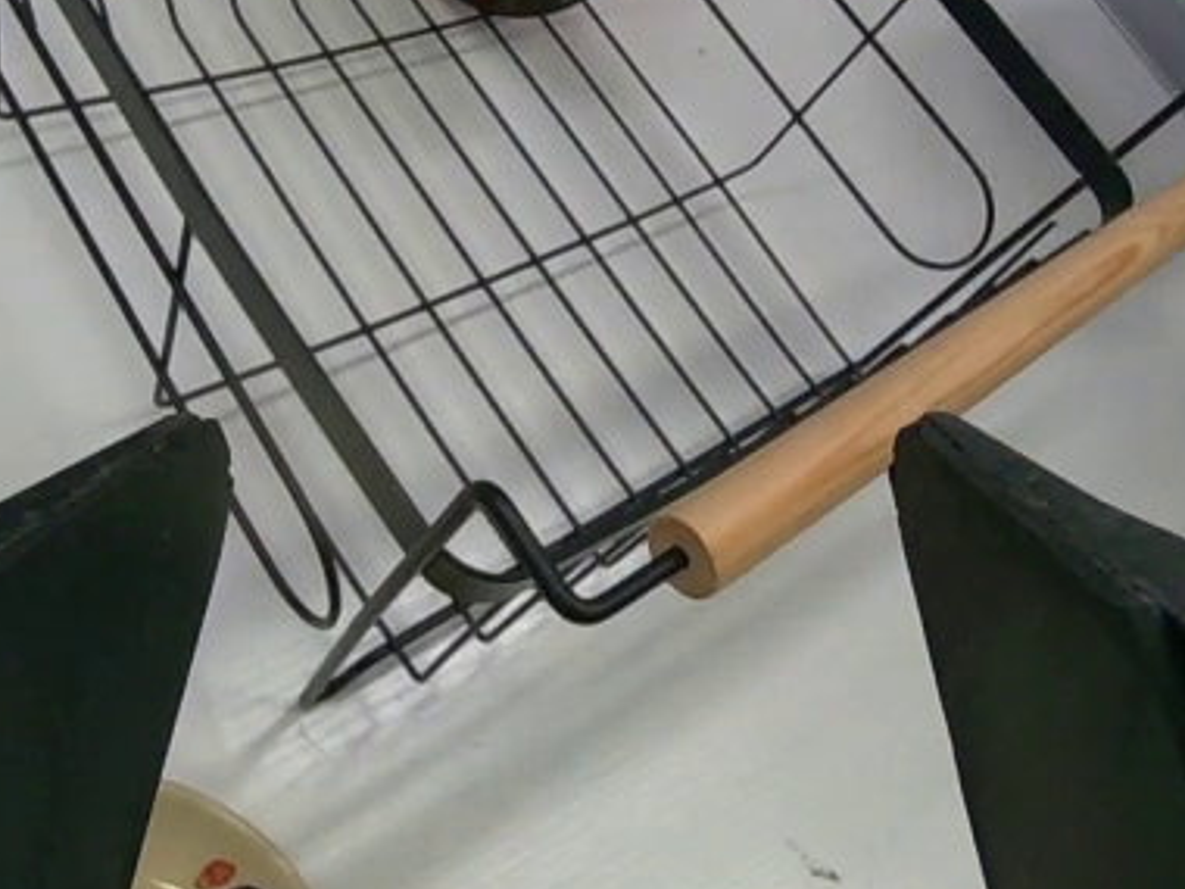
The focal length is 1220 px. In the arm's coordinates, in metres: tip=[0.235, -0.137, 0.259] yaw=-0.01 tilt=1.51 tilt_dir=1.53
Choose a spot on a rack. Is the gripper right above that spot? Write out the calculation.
Rack: pixel (491, 279)
Where the gripper would land: (232, 830)
Offset right in the picture ≈ 0.066 m
Offset up in the picture ≈ 0.209 m
Picture right, in the arm's axes = (cos(yaw), sin(yaw)) = (cos(-0.01), sin(-0.01)) = (1.000, -0.010)
Picture up, in the arm's axes = (-sin(yaw), cos(yaw)) = (0.010, 1.000)
Move = offset right × picture right + offset up × picture up = 0.066 × (1.000, -0.010) + 0.209 × (0.010, 1.000) = (0.068, 0.208) m
Goal = tip + move = (0.235, -0.137) + (0.068, 0.208) = (0.303, 0.071) m
Distance to move = √(0.068² + 0.208²) = 0.219 m
Lined up (within 0.02 m)? 0.219 ≥ 0.02, so no
